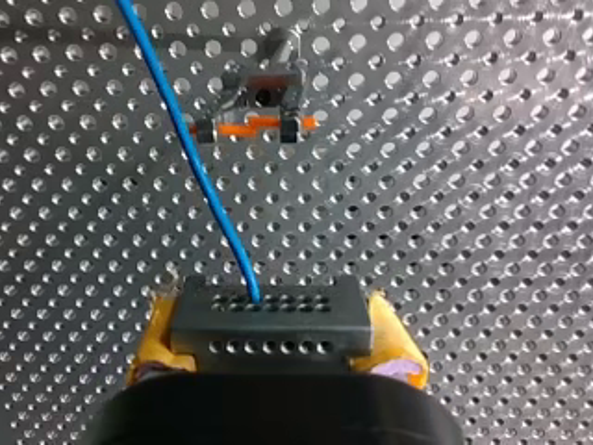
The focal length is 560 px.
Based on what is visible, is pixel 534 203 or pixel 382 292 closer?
pixel 534 203

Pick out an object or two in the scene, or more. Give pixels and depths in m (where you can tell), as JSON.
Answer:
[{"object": "clip", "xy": [264, 102], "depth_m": 0.203}, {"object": "blue cable", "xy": [189, 158]}]

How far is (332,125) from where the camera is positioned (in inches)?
12.92

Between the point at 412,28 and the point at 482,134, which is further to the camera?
the point at 482,134

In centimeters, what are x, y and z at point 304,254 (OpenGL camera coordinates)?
(0.5, -2.1, -36.8)

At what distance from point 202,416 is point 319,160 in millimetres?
271

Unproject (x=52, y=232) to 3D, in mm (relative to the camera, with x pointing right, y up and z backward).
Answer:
(-163, -7, -366)

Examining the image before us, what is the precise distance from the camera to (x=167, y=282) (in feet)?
1.242

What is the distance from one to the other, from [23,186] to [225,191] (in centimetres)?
13.2

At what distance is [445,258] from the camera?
36.2cm

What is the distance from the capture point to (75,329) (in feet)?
1.309

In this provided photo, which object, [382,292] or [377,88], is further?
[382,292]

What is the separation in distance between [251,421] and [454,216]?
11.64 inches

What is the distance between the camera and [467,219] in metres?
0.350

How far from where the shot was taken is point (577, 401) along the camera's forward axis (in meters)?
0.407

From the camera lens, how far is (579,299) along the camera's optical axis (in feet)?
1.219

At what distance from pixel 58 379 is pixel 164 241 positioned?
0.157 m

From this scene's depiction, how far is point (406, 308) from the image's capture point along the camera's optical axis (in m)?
0.380
